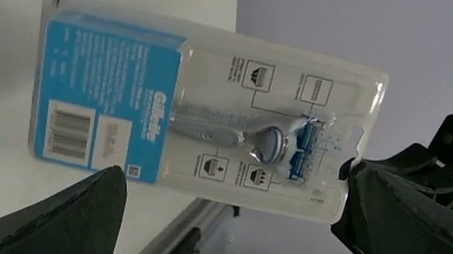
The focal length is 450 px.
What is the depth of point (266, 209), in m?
0.28
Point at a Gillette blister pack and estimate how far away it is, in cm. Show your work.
Location: (203, 112)
Edges: (36, 71), (362, 151)
Size in the image = √((362 − 36)² + (151 − 71)²) = 336 px
Physical size ≈ 18.8 cm
Distance from the camera = focal length × physical size / size in the image = 450 × 18.8 / 336 = 25.2 cm
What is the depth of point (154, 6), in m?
0.50
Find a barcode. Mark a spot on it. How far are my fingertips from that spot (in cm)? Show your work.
Where the fingertips would meet: at (246, 175), depth ≈ 14.9 cm
Barcode: at (70, 129), depth ≈ 23.9 cm
Forward = object depth − fingertip depth = 23.9 − 14.9 = 9.0 cm
Right of the fingertips ≈ -9.7 cm
Down from the fingertips ≈ -1.4 cm
Straight-line distance = √(forward² + right² + down²) = √(9.0² + (-9.7)² + (-1.4)²) = 13.3 cm
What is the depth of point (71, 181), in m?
0.40
